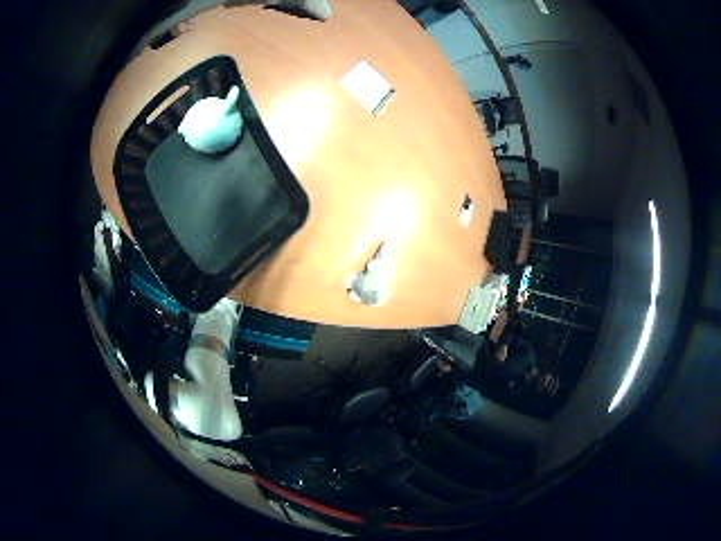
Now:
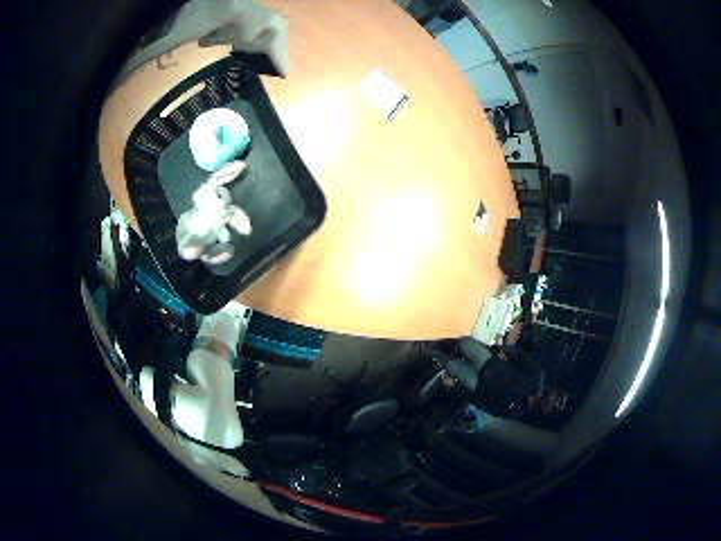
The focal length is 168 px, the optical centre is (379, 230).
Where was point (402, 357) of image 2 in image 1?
[391, 345]
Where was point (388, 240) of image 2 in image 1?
[373, 233]
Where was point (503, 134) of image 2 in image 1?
[492, 126]
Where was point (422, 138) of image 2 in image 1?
[407, 132]
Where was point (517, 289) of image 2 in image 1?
[503, 279]
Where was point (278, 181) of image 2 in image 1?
[262, 180]
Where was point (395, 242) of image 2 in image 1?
[379, 235]
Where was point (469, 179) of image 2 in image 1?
[455, 172]
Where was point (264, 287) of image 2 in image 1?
[254, 283]
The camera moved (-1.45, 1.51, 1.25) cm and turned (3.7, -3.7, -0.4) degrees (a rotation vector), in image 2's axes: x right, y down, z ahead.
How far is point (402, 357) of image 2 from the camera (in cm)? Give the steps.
Same point in image 1: (391, 345)
Lens distortion: too large to triangulate
Depth by eye ≈ 175.3 cm
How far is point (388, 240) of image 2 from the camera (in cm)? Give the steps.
Same point in image 1: (373, 233)
Lens distortion: small
Without the rotation = (373, 233) rotated by (-3.7, 3.7, 0.4) degrees = (384, 244)
Shift in x = 384 − 388 = -4 px, too small to triangulate
Depth by eye ≈ 51.1 cm
